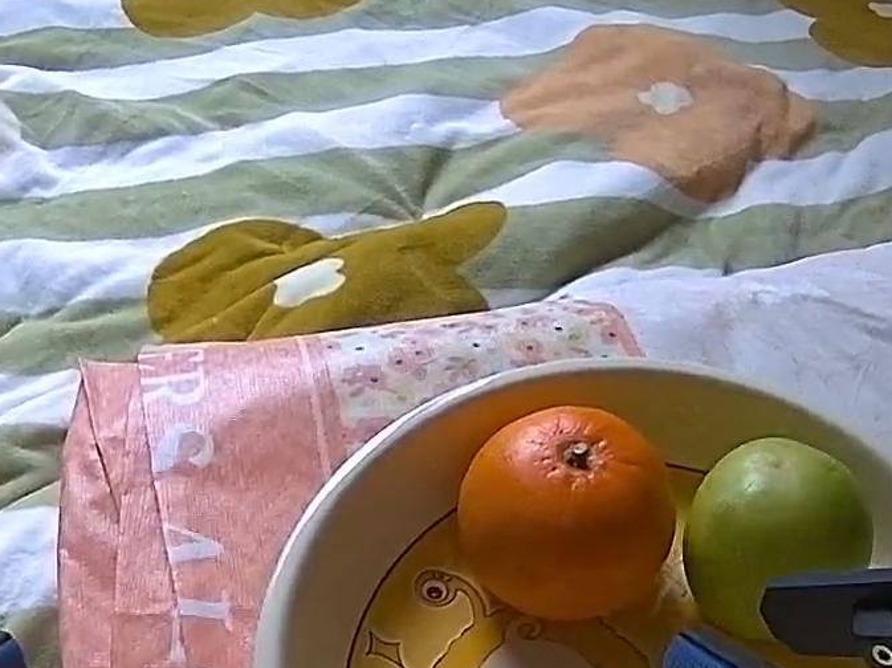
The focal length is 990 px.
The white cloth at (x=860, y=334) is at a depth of 33.8 cm.
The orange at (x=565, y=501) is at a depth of 23.6 cm.
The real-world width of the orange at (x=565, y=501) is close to 5.5 cm.
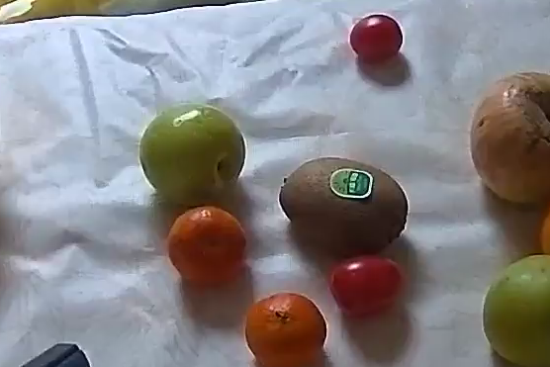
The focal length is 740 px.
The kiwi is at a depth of 35.9 cm.
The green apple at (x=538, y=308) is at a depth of 32.0 cm.
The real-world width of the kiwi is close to 6.5 cm.
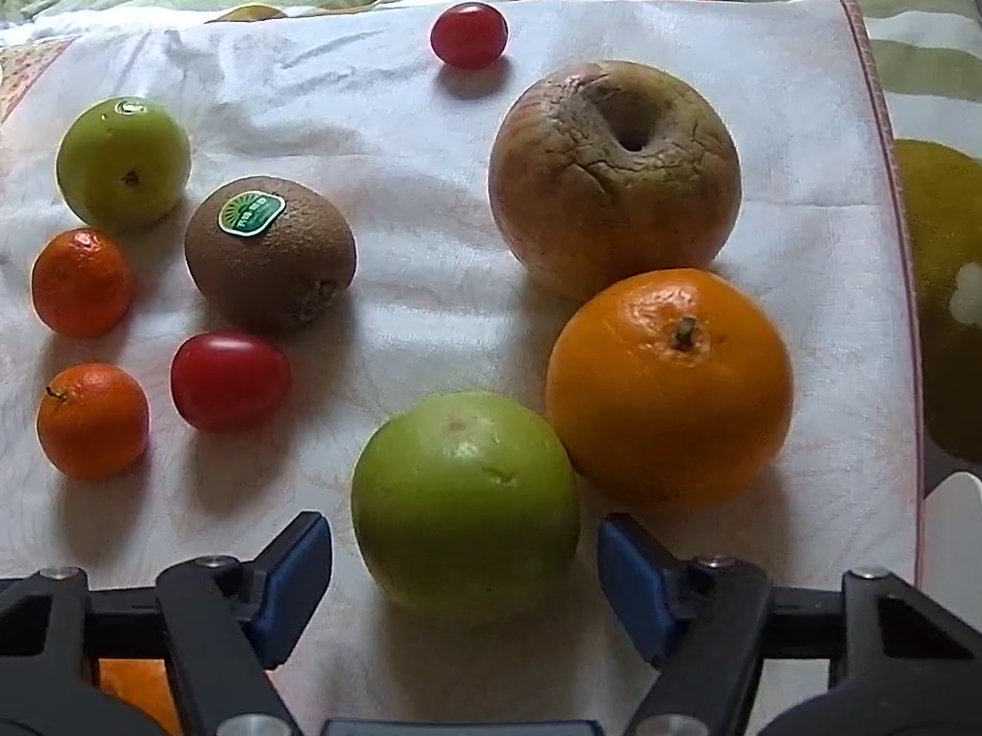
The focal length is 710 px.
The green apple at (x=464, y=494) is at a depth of 12.3 cm.
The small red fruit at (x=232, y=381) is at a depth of 19.3 cm.
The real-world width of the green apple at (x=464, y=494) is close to 4.3 cm.
